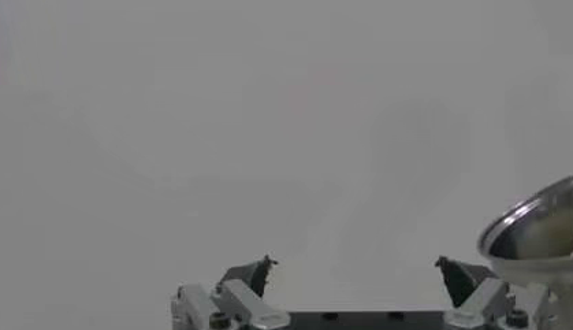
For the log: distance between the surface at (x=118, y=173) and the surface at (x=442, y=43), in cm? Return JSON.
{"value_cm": 44.6}

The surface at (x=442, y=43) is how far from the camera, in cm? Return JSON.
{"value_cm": 56.3}

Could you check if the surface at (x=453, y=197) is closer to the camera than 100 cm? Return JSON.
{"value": true}

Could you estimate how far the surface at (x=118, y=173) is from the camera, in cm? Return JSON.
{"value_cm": 59.5}

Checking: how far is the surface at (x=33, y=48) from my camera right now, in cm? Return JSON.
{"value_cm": 59.3}

